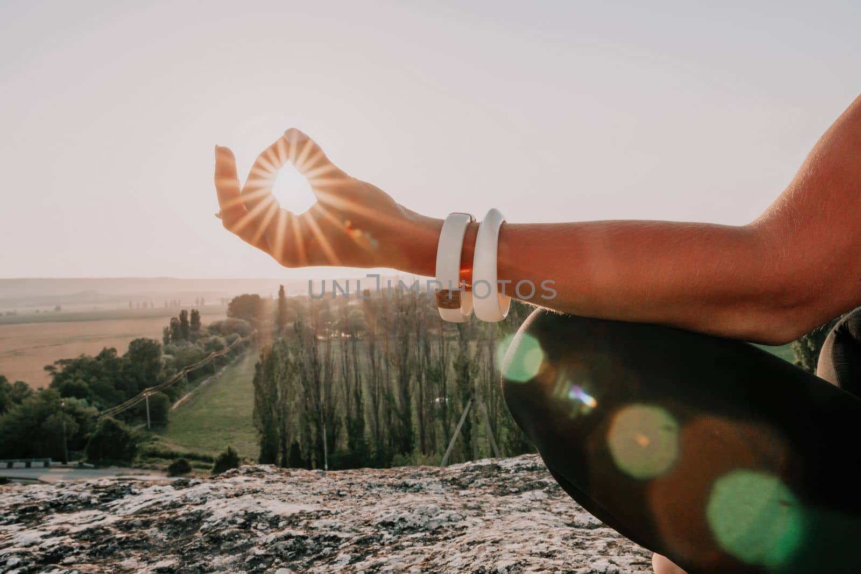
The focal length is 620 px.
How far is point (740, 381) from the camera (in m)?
0.386
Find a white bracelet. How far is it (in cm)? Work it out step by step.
Position in the image: (488, 271)
Edges: (488, 212), (488, 321)
Size in the image = 321 - 212 = 109 px
True size ~ 7.5 cm
Distance from the camera = focal length * true size / size in the image = 620 * 7.5 / 109 = 42.7 cm
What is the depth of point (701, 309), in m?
0.399
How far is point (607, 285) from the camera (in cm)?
39.3
